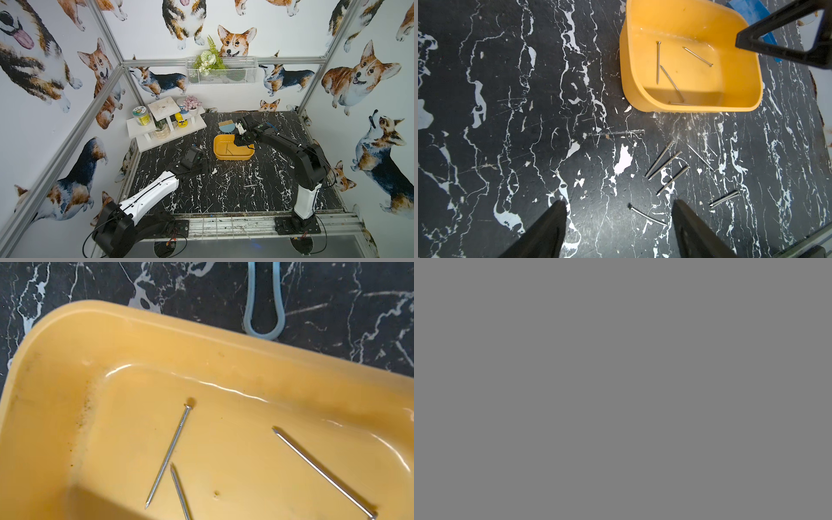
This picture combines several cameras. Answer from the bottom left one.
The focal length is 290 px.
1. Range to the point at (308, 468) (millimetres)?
Its depth is about 180 millimetres.
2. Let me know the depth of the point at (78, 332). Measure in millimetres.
It's roughly 172 millimetres from the lens.
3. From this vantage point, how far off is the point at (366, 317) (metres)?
It's 0.192 metres away.
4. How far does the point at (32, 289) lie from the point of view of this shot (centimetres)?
Estimated at 25.1 centimetres.
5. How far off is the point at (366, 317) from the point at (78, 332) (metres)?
Close to 0.176 metres.
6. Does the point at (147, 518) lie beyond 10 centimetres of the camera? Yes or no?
Yes.
